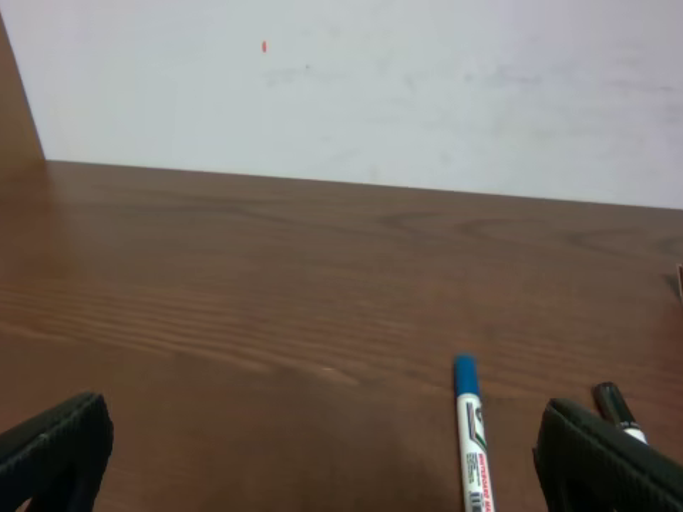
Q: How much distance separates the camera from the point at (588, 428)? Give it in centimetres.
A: 8.1
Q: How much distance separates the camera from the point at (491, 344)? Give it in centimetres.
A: 36.4
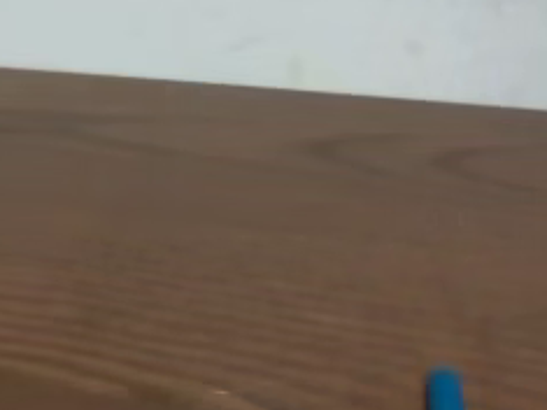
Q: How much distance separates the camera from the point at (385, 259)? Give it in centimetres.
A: 43.1
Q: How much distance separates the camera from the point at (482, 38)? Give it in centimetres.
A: 59.1
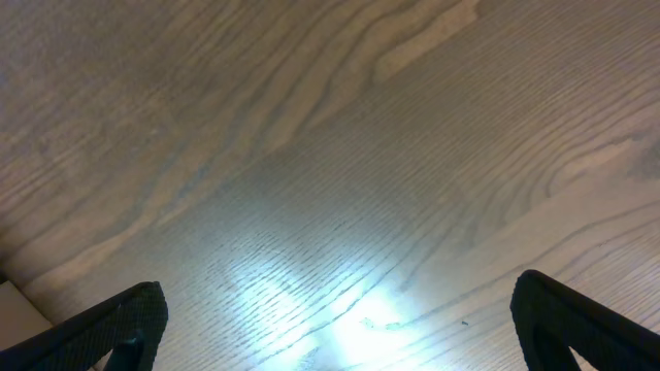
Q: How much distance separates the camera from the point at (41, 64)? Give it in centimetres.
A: 24.8
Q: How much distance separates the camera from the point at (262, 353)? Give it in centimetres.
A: 31.9
